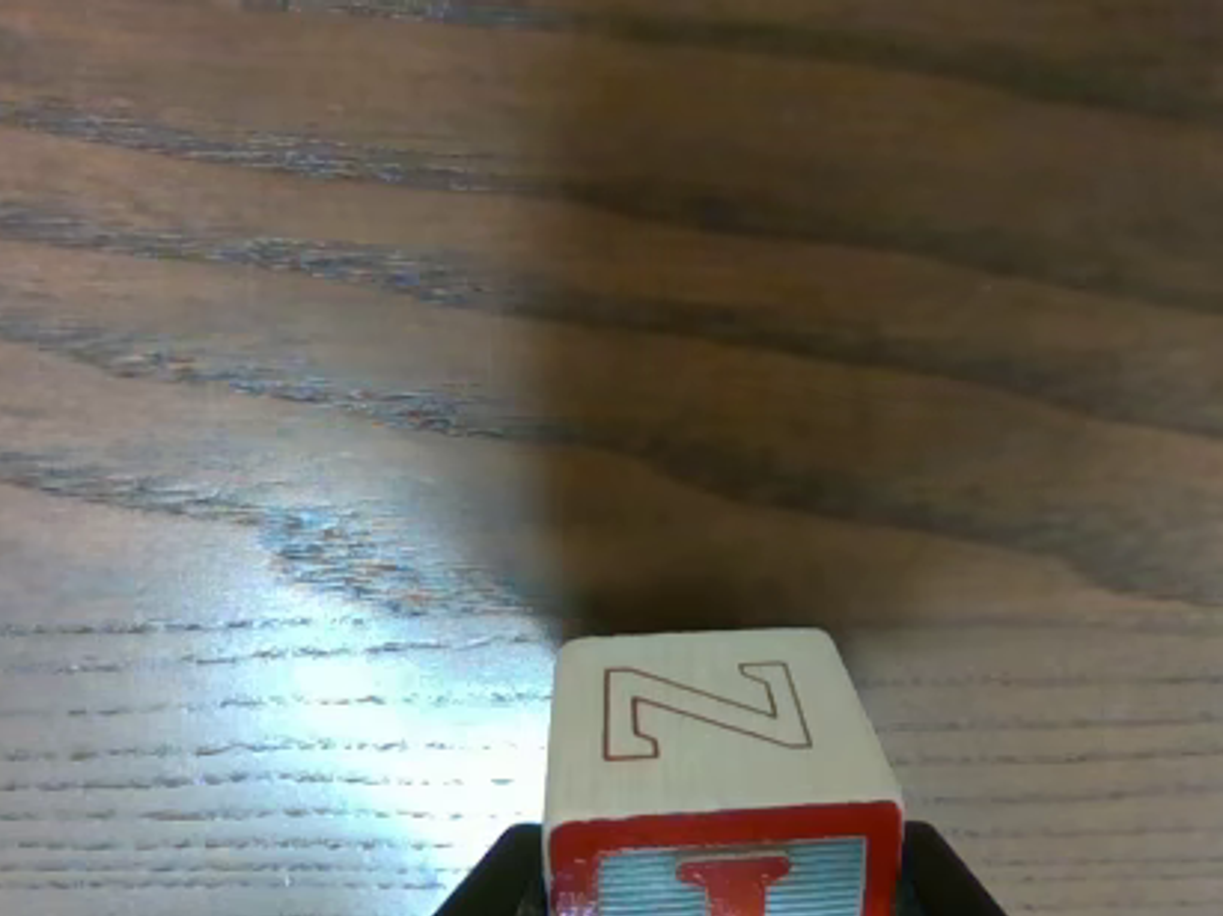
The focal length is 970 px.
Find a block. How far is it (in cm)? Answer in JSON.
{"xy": [721, 786], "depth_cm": 8.1}
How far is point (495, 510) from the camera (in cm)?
10.8
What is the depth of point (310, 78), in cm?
9.3
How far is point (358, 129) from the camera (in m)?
0.095
